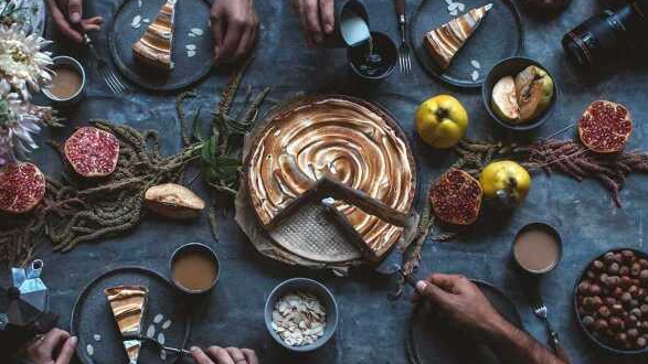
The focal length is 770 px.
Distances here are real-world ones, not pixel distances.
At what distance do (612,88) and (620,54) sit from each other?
0.41 feet

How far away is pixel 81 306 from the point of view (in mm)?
2408

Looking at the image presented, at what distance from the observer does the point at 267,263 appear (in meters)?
2.47

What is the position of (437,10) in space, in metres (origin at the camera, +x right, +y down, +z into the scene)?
(0.39, -0.59, 2.66)

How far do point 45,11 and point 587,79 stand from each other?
6.04ft

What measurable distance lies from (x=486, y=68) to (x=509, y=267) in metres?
0.68

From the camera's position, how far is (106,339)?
2390 mm

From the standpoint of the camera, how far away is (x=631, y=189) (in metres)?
2.55

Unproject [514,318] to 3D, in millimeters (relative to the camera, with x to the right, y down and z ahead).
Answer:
(597, 426, 2407)

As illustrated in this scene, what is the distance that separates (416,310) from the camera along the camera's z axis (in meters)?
2.43

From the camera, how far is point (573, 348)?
2.44m

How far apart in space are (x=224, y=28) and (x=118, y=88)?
0.41 meters

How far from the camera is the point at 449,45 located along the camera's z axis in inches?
102

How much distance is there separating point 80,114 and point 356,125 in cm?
91

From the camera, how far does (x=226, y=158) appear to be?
246 centimetres

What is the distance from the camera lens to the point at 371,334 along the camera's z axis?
2.43 meters

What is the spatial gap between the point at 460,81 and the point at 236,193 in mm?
845

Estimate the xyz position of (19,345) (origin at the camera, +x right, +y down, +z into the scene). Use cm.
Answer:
(-88, 48, 226)
